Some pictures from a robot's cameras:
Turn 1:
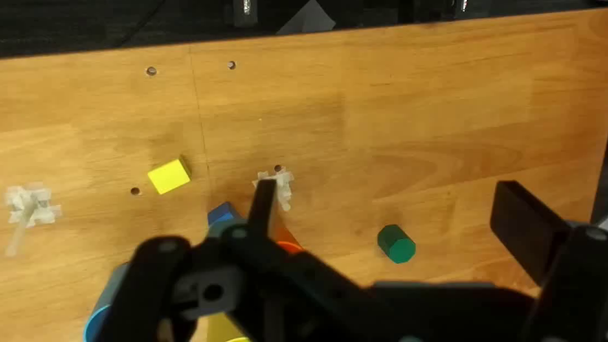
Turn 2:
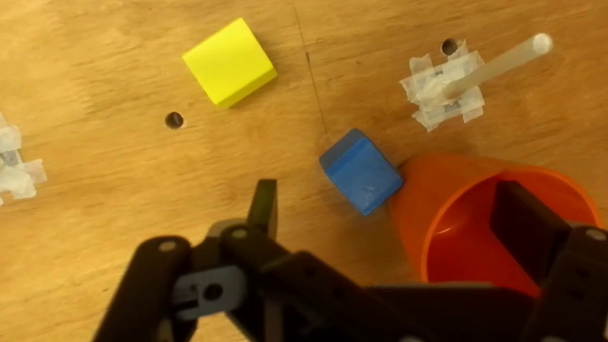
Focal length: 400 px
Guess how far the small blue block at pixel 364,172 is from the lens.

I'd estimate 20.5 cm.

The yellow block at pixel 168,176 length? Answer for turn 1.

Roughly 4.1 cm.

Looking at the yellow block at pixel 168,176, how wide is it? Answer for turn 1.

Somewhere near 2.9 cm.

